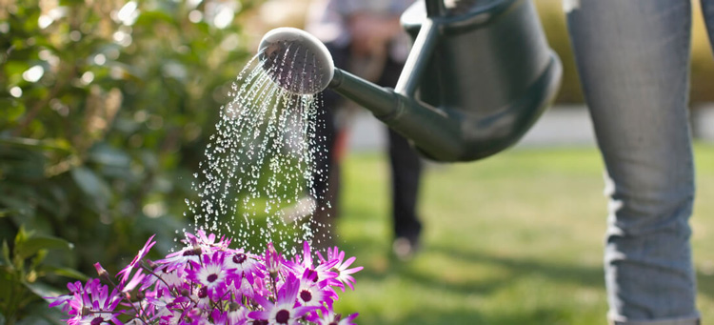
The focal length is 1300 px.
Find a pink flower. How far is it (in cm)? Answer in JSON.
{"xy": [136, 259], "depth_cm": 135.3}
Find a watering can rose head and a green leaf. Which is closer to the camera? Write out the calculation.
Watering can rose head: pixel (296, 60), depth ≈ 140.8 cm
Green leaf: pixel (41, 245), depth ≈ 158.9 cm
Comparison: 140.8 < 158.9
Closer to the camera: watering can rose head
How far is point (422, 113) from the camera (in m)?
1.631
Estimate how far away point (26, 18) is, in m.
1.905
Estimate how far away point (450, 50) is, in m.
1.732
